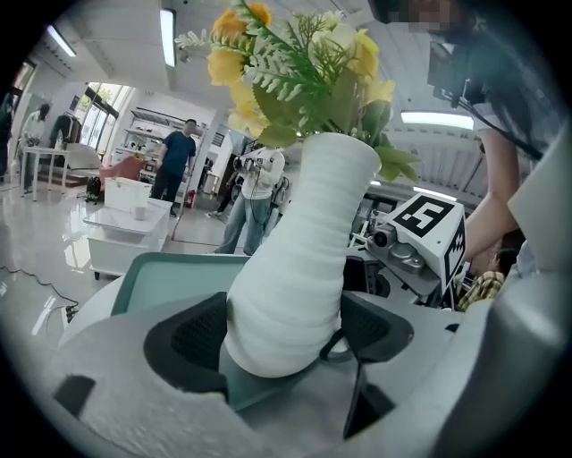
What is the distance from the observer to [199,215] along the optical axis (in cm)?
261.7

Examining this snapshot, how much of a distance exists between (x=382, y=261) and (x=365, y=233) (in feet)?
9.166

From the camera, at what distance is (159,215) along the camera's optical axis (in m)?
0.840

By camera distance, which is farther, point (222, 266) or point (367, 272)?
point (222, 266)

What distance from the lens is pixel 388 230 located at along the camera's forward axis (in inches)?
5.14

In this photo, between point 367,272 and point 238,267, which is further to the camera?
point 238,267

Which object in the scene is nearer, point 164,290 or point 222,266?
point 164,290

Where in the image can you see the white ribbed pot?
[304,241]

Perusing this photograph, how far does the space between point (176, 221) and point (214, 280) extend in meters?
2.303

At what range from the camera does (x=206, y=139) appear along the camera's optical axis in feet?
8.669

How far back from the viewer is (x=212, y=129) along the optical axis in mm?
2647

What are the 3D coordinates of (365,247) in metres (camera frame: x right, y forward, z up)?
(0.111, 0.171, -0.025)

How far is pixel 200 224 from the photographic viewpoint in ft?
7.204

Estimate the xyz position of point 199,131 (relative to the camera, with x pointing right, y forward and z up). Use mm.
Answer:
(-1844, 2235, 2116)

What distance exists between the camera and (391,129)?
1.730m

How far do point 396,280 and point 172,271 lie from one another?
0.997 ft

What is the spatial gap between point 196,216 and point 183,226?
74.9 cm

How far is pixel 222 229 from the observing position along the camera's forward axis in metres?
2.389
